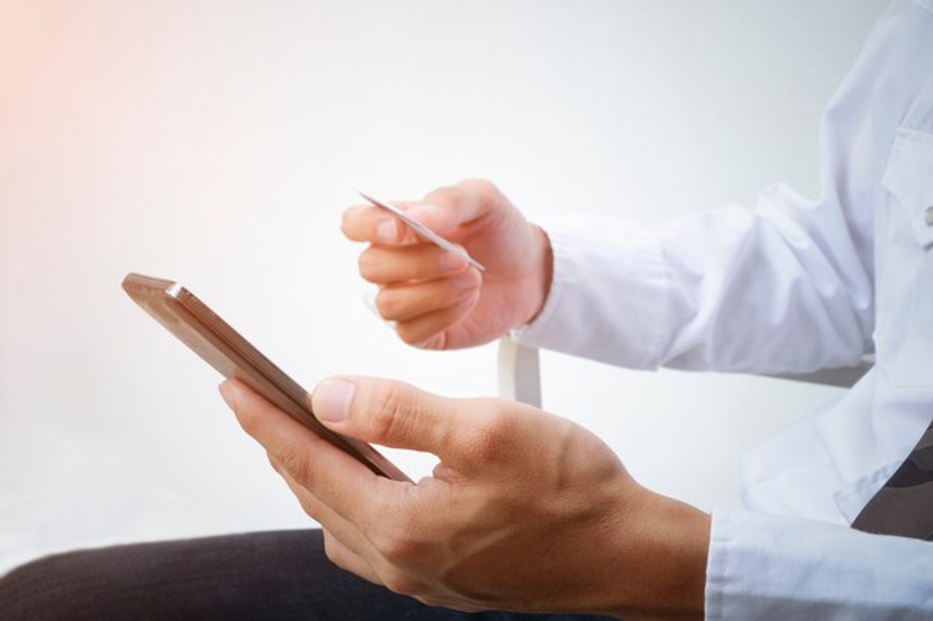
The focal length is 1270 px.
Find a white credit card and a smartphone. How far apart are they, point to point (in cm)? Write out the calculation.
White credit card: pixel (424, 231), depth ≈ 64.9 cm
Smartphone: pixel (240, 361), depth ≈ 52.9 cm
Offset in the image plane ≈ 9.5 cm
Depth offset = 64.9 − 52.9 = 12.0 cm
Straight-line distance = √(offset in the image plane² + depth offset²) = √(9.5² + 12.0²) = 15.3 cm
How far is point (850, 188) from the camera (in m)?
0.805
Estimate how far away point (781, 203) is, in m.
0.840
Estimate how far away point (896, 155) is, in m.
0.762
